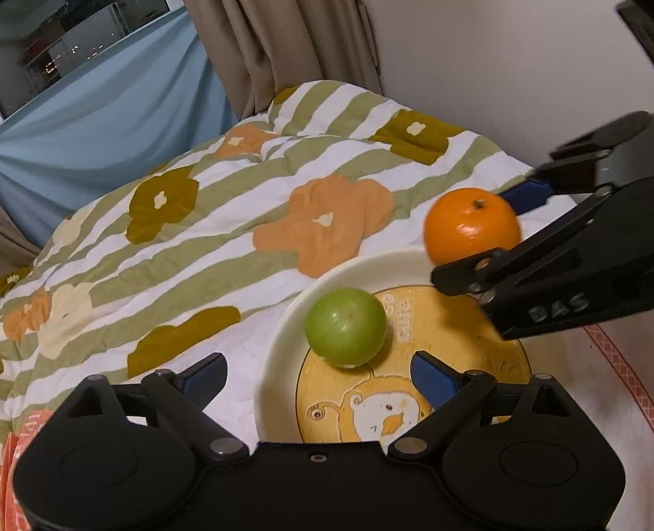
- Relative to the camera, is point x=176, y=77 nearer than point x=235, y=365?
[A] Yes
[B] No
- B
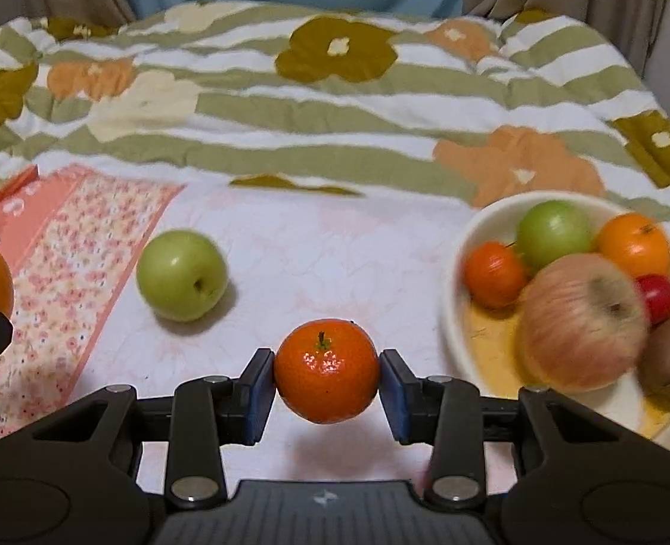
- Relative to the camera, is point x=242, y=386 nearer than point x=451, y=46?
[A] No
[B] Yes
- B
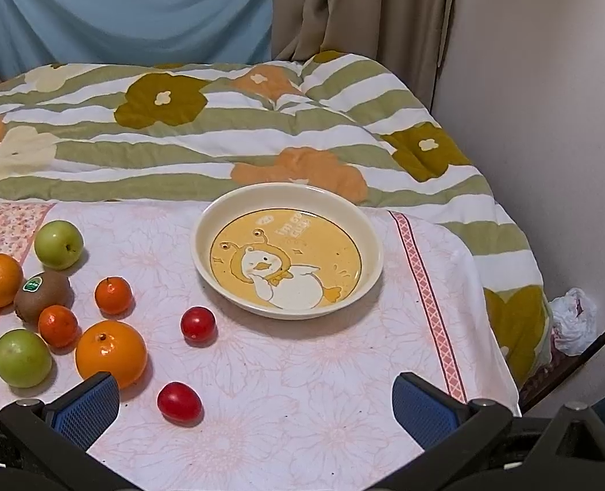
- Relative to the camera, is point x=393, y=128 nearer than point x=590, y=281?
[A] No
[B] Yes
- A
